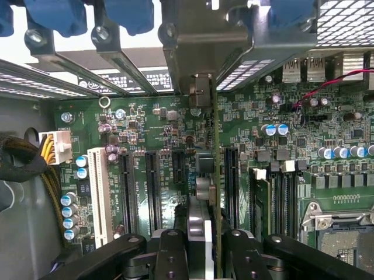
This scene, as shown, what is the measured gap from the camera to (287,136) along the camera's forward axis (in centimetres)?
18.2

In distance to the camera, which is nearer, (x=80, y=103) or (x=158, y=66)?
(x=158, y=66)

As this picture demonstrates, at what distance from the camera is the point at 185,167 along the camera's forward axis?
18.3cm

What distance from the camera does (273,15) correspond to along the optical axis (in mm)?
62

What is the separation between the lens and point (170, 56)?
0.08m

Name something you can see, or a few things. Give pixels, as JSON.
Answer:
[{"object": "gpu", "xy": [206, 191]}]

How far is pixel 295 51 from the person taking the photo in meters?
0.07

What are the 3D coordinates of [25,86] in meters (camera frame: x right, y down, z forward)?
(-0.081, -0.029, 0.115)

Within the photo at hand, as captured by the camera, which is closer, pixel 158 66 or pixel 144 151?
pixel 158 66

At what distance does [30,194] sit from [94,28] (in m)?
0.14

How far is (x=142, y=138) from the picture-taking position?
0.590ft

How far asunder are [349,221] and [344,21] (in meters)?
0.16

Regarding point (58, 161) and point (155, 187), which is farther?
point (155, 187)

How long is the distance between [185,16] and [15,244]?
0.540 feet

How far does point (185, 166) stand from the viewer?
183mm

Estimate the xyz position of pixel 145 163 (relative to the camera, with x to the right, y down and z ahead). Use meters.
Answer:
(-0.032, 0.016, 0.179)

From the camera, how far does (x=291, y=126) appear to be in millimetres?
181

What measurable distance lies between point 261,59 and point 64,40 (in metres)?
0.07
